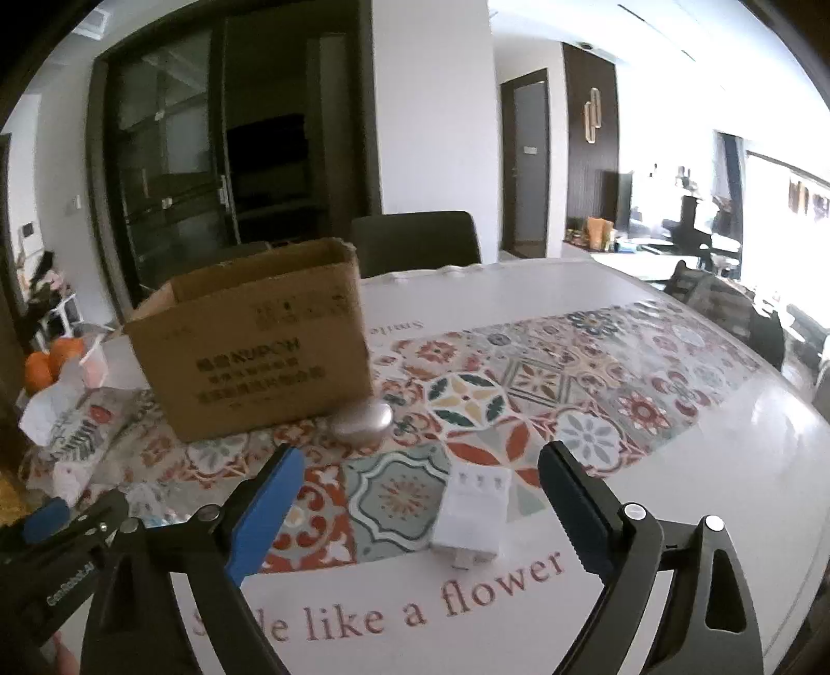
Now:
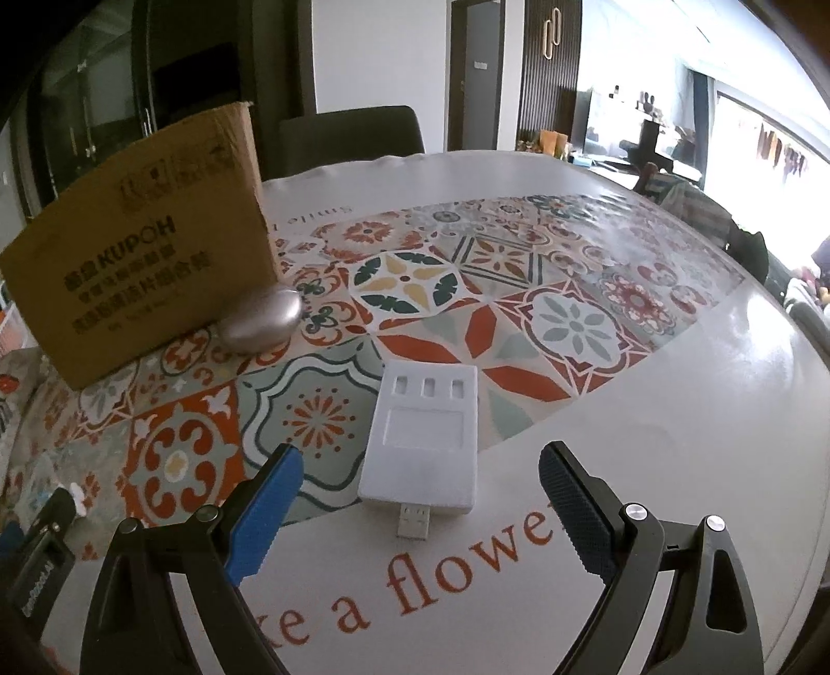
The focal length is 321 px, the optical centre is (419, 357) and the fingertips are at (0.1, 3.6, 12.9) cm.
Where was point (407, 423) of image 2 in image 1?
[463, 502]
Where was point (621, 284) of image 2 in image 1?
[632, 398]
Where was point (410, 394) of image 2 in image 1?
[466, 485]
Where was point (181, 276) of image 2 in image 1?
[300, 381]
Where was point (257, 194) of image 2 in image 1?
[364, 332]
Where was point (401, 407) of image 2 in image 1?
[460, 493]
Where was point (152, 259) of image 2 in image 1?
[278, 365]
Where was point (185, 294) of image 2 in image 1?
[299, 393]
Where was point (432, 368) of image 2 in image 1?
[482, 469]
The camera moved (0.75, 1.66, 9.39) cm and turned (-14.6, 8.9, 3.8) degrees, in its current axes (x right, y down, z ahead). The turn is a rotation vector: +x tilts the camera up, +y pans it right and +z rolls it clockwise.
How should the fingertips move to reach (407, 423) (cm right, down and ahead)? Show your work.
Match in image 1: (463, 502)
Lens distortion: too large to triangulate
Depth by eye ≈ 14.2 cm
Right of the camera = (x − centre x) × depth / focal length = (407 − 419) × 14.2 / 321 = -0.5 cm
Down from the camera = (y − centre y) × depth / focal length = (423 − 357) × 14.2 / 321 = 2.9 cm
From the fingertips = (right, down, depth) − fingertips = (-0.5, 2.9, 14.2) − (0.1, 3.6, 12.9) = (-0.6, -0.7, 1.3) cm
Between the fingers? maybe
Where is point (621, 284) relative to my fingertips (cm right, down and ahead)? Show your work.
Match in image 1: (632, 398)
Lens distortion: too large to triangulate
Depth by eye ≈ 25.4 cm
Right of the camera ≈ 19.0 cm
Down from the camera ≈ -6.9 cm
From the fingertips = (right, down, depth) − fingertips = (19.0, -6.9, 25.4) − (0.1, 3.6, 12.9) = (18.9, -10.5, 12.5) cm
Between the fingers? no
